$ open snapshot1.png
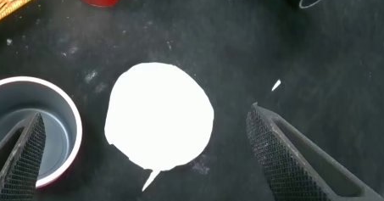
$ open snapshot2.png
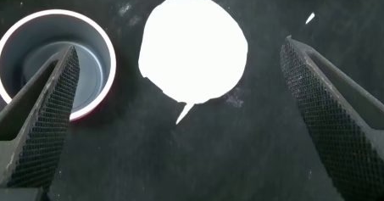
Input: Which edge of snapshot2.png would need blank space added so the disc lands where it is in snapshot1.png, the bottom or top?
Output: Top.
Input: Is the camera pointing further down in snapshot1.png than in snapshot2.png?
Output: No.
